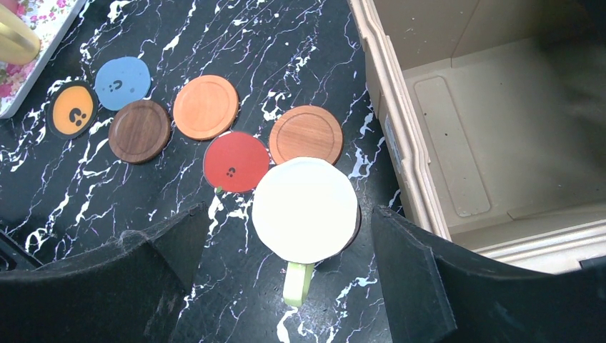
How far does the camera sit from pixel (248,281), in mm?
about 354 mm
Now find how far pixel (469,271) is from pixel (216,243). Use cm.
about 33.9 cm
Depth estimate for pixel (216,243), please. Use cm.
about 37.0 cm
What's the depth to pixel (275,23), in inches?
about 16.6 in
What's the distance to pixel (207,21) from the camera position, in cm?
about 44.1 cm
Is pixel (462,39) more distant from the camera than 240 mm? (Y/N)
Y
